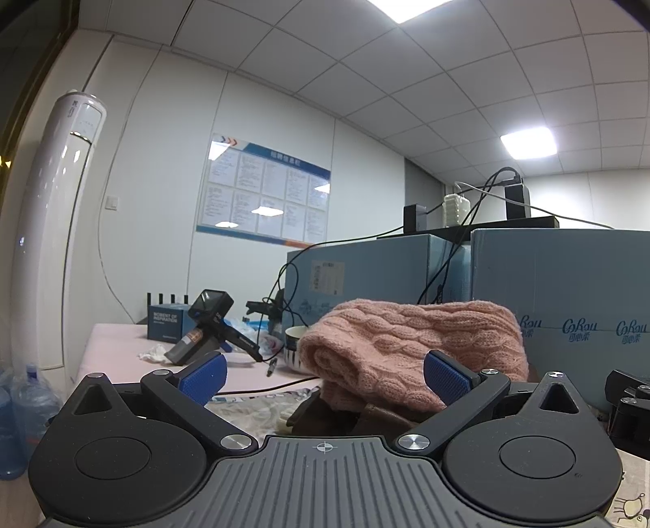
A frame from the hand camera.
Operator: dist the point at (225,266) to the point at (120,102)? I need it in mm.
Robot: 1466mm.
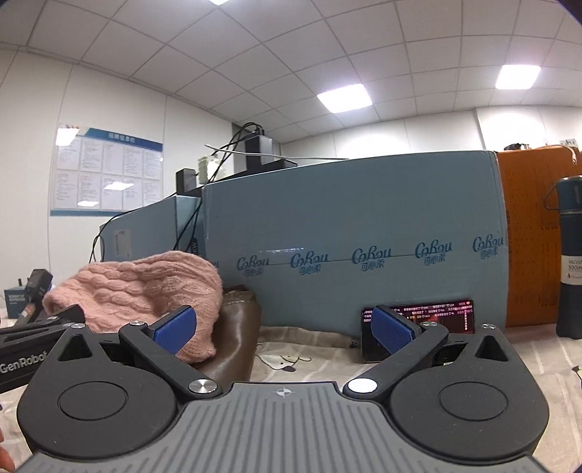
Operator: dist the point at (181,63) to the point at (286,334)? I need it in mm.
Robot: 2629mm.
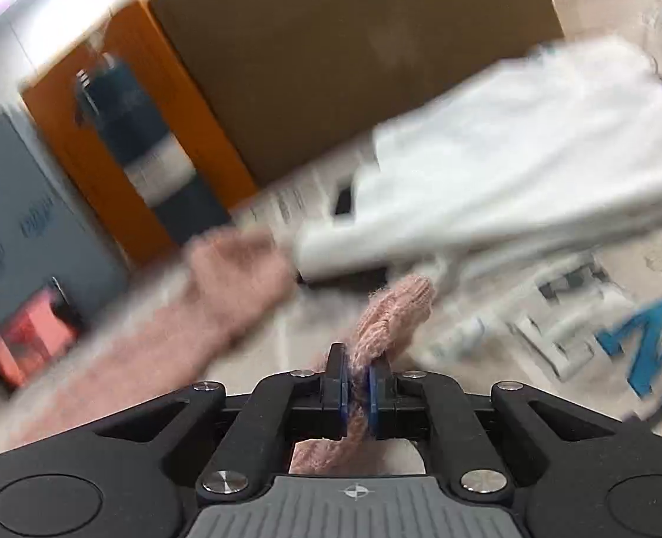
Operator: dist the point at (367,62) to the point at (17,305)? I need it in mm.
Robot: 505mm.
